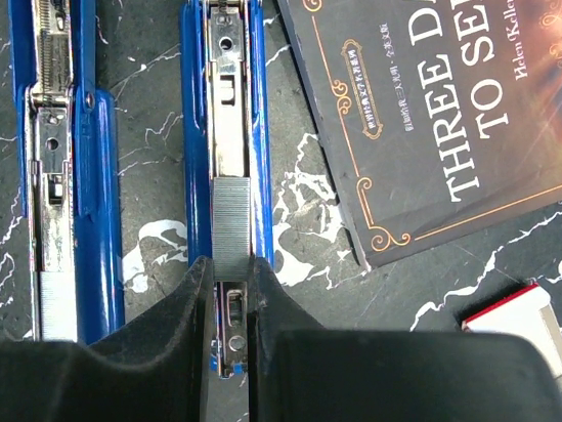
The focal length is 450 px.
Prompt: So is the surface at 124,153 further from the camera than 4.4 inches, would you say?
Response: Yes

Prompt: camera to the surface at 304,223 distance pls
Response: 7.6 inches

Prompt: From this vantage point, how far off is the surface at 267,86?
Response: 7.1 inches

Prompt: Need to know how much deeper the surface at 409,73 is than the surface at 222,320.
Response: 1.1 inches

